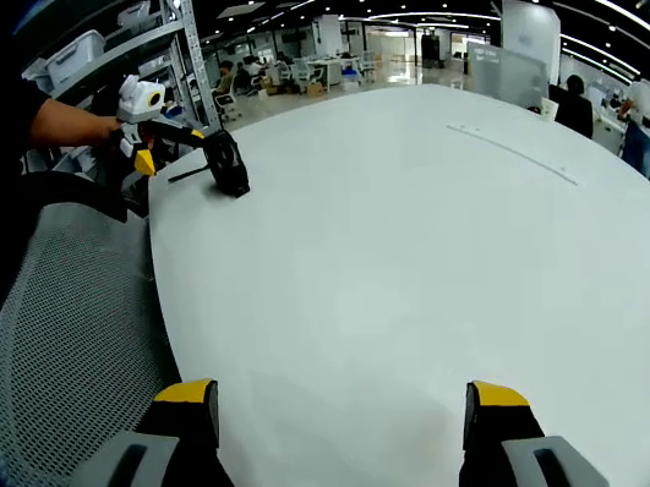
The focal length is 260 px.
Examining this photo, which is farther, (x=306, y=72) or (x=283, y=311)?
(x=306, y=72)

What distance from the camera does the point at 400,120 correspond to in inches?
19.37

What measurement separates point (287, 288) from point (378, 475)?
0.160m

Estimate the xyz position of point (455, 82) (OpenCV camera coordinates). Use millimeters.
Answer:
(2321, -3008, 3635)

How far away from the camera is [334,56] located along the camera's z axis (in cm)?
413.5

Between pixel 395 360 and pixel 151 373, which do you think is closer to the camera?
pixel 395 360

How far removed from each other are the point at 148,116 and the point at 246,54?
19.001 feet

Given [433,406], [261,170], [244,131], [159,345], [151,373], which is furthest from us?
[244,131]

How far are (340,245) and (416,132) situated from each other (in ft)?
1.054

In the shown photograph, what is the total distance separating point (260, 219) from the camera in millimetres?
293

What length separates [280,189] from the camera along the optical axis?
0.334 meters

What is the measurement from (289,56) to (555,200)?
598.6 cm

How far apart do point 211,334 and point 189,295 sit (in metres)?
0.057

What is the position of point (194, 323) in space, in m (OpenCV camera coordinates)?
(-0.117, 0.069, 0.200)

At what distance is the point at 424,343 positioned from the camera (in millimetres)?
160

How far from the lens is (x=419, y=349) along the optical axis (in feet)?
0.517

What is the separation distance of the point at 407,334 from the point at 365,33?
232.85 inches

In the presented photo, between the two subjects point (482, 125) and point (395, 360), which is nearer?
point (395, 360)

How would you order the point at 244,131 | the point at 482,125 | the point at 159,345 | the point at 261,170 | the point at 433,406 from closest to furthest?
the point at 433,406 → the point at 159,345 → the point at 261,170 → the point at 482,125 → the point at 244,131

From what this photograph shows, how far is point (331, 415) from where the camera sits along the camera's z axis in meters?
0.135

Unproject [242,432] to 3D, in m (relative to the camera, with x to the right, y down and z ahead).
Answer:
(-0.057, 0.122, 0.131)

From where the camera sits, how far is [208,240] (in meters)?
0.282

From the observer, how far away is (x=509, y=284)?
17.9cm
